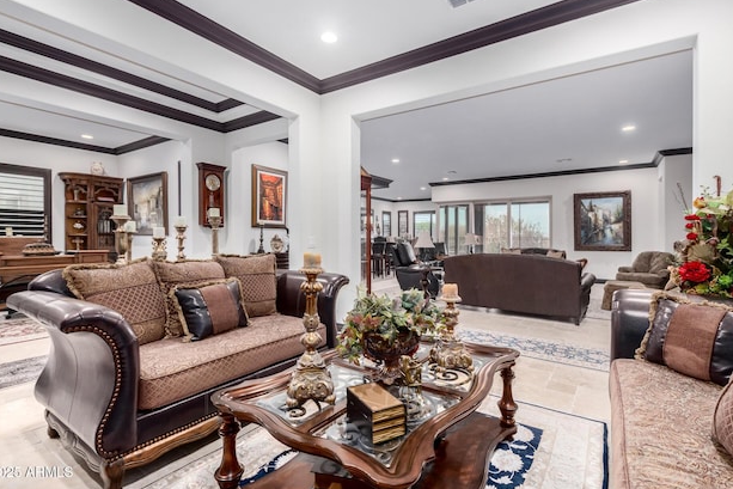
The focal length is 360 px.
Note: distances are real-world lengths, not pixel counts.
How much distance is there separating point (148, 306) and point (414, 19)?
292 cm

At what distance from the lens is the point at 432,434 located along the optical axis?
1.17m

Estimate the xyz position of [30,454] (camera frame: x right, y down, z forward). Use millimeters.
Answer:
(-1716, 1074, 1891)

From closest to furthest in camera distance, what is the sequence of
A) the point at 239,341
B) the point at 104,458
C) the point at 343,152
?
the point at 104,458 < the point at 239,341 < the point at 343,152

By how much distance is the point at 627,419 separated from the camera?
1351mm

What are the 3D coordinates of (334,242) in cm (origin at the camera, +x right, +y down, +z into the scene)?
(-37, -3, 415)

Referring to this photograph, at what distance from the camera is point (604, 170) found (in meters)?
8.41

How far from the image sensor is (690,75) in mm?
3755

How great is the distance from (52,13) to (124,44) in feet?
1.34

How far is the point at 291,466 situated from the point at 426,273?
4864 mm

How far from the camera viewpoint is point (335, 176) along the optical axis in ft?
13.6

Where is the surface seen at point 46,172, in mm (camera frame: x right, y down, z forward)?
(-5484, -1231, 6263)

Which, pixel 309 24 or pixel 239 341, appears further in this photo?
pixel 309 24

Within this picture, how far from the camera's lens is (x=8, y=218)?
5997 mm

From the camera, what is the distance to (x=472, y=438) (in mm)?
1730

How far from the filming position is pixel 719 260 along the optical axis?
217 centimetres

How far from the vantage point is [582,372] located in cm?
297

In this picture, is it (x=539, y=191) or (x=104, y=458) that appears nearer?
(x=104, y=458)

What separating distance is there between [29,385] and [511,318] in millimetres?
4941

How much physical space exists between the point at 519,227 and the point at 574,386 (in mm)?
7662

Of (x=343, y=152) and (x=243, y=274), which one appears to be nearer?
(x=243, y=274)

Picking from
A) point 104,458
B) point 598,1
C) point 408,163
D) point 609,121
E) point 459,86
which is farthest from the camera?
point 408,163

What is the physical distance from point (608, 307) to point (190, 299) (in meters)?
5.59
